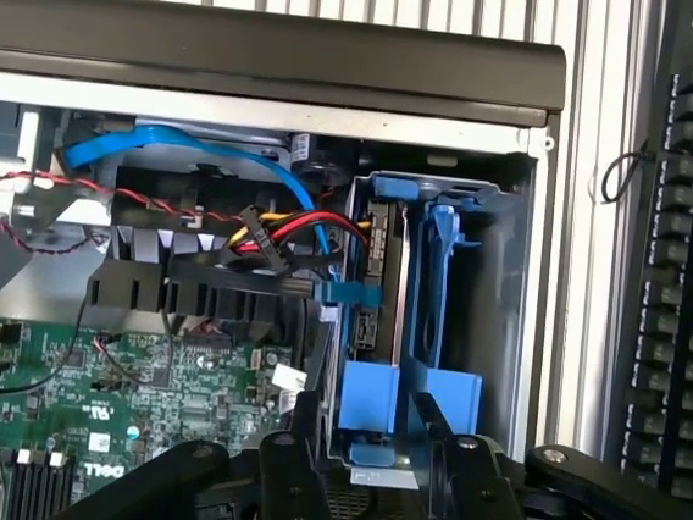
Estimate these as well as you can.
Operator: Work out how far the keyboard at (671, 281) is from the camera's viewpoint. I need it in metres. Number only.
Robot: 0.330
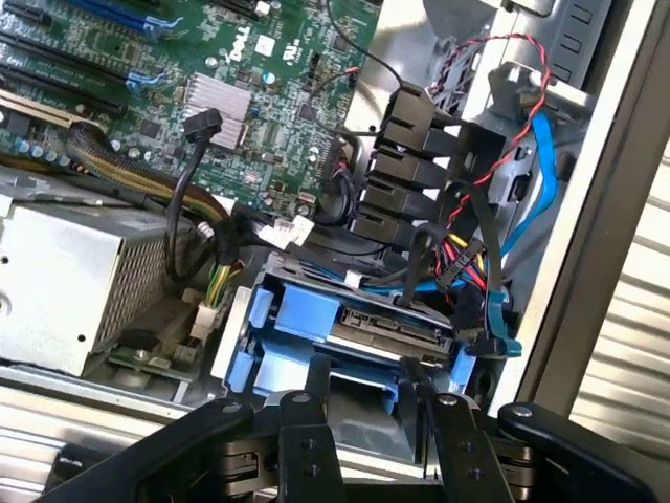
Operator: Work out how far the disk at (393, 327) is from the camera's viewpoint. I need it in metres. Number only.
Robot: 0.206
